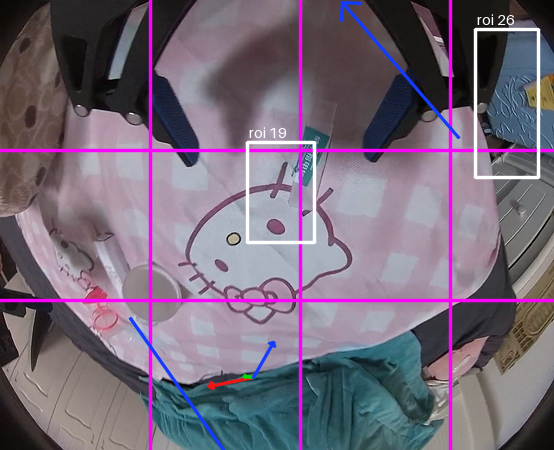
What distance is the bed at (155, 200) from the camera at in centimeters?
Approximately 17 centimetres.
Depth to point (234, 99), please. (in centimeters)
Its depth is about 13 centimetres.
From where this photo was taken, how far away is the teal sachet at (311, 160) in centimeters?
The teal sachet at (311, 160) sits about 15 centimetres away.
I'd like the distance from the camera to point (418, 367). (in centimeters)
Somewhere near 26 centimetres.
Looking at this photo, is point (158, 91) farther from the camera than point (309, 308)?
no
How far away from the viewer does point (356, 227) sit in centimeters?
Its depth is about 17 centimetres.
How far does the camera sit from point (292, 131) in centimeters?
Around 14 centimetres.
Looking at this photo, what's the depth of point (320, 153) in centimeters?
Close to 15 centimetres.
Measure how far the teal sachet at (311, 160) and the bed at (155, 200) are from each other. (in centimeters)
Looks like 14 centimetres.
